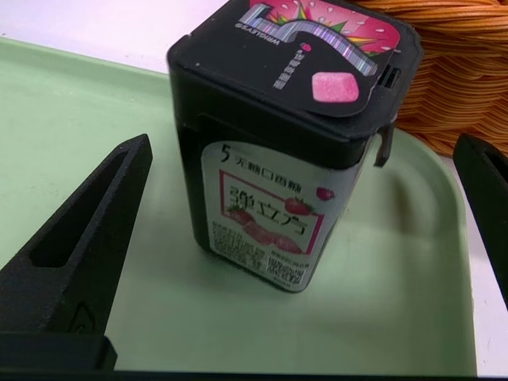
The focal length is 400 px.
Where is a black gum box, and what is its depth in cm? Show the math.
Location: (292, 70)
Opposite edges: (173, 96), (361, 162)
Size in pixels = sqrt((361 - 173)^2 + (162 - 96)^2) = 199 px
Actual size ≈ 3.9 cm
Distance from the camera = focal length * actual size / size in pixels = 400 * 3.9 / 199 = 7.8 cm
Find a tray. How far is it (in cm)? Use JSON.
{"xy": [4, 113], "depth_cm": 16.7}
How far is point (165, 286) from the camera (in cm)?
12.8
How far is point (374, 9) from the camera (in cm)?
9.1
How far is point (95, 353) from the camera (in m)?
0.06
